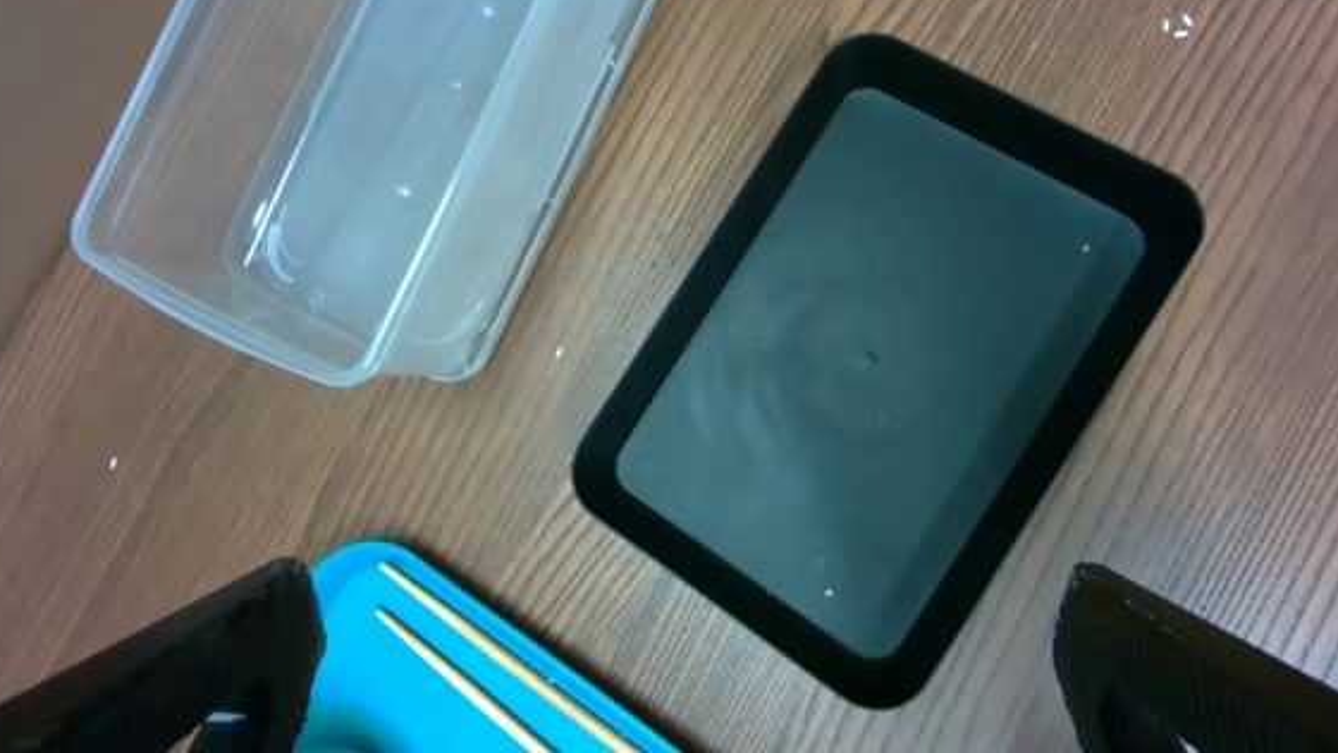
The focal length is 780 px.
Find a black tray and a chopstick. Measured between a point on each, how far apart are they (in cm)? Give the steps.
Black tray: at (964, 261), depth ≈ 38.4 cm
Chopstick: at (412, 586), depth ≈ 41.5 cm
Offset across the image ≈ 33.3 cm
Depth offset = 41.5 - 38.4 = 3.1 cm
Total distance = sqrt(offset across the image^2 + depth offset^2) = sqrt(33.3^2 + 3.1^2) = 33.4 cm
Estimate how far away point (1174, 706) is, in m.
0.07
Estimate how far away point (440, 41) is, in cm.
46.2
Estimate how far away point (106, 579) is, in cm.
46.3
